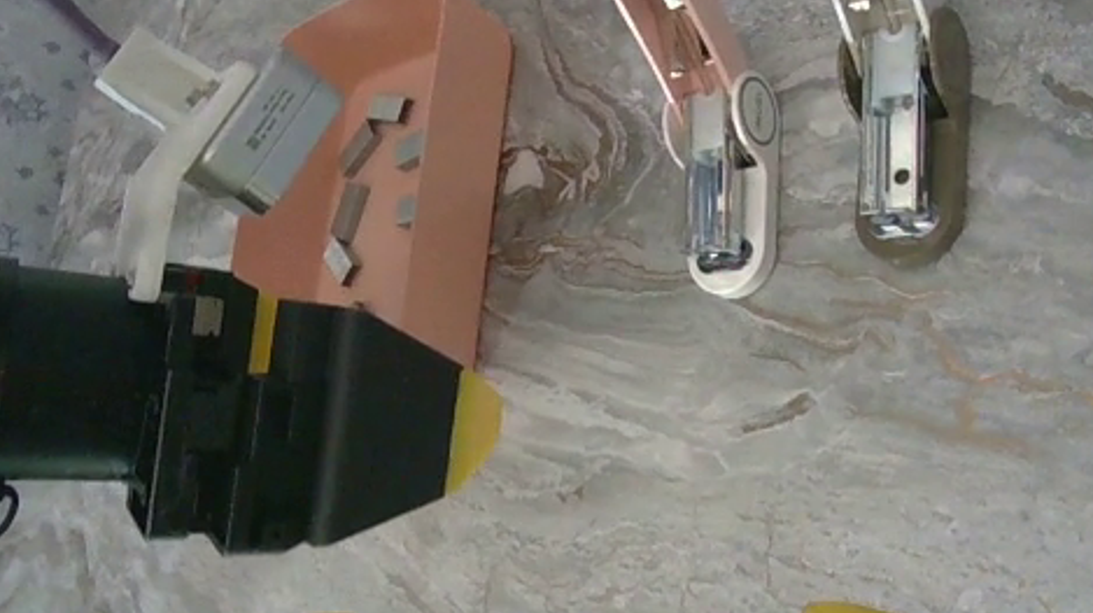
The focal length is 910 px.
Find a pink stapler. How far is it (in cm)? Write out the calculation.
Location: (721, 115)
Endpoints: (663, 110), (766, 79)
Size in pixels = sqrt((766 - 663)^2 + (110 - 79)^2) = 108 px
True size: about 3.3 cm
Distance from the camera = focal length * true size / size in pixels = 910 * 3.3 / 108 = 27.8 cm
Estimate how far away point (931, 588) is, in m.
0.226
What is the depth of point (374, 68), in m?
0.437
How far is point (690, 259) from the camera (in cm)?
28.7
